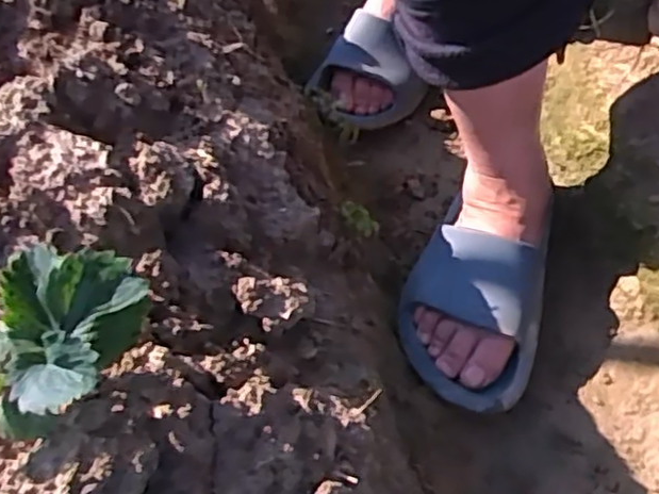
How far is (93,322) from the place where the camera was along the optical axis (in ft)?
0.943

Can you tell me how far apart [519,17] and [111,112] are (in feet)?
0.869

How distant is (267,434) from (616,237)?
0.387 m

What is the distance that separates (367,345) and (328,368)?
3.13 inches

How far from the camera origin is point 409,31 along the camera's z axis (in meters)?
0.491

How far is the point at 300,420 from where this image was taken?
0.357 metres

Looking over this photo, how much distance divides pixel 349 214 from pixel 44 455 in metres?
0.340

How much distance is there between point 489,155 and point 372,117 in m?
0.243

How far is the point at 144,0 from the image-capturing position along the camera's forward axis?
54.0 cm

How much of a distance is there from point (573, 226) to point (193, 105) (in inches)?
14.17

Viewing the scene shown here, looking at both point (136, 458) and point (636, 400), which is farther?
point (636, 400)

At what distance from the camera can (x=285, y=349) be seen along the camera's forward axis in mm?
408

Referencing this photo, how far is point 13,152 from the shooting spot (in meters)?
0.398

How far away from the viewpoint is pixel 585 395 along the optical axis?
1.880 ft

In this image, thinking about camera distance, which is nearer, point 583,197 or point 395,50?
point 583,197

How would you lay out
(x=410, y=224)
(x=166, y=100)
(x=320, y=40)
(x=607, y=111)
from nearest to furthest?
1. (x=166, y=100)
2. (x=607, y=111)
3. (x=410, y=224)
4. (x=320, y=40)

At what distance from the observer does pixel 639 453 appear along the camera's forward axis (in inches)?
21.17

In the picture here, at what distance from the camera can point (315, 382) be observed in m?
0.411

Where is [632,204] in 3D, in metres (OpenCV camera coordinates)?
(0.254, -0.035, 0.575)

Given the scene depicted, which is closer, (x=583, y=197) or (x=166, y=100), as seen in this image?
(x=166, y=100)

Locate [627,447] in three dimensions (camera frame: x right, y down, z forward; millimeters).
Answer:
(236, 159, 542)

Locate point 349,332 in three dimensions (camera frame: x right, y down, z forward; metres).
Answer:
(0.014, 0.058, 0.475)

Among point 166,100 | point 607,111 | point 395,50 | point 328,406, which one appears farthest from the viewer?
point 395,50
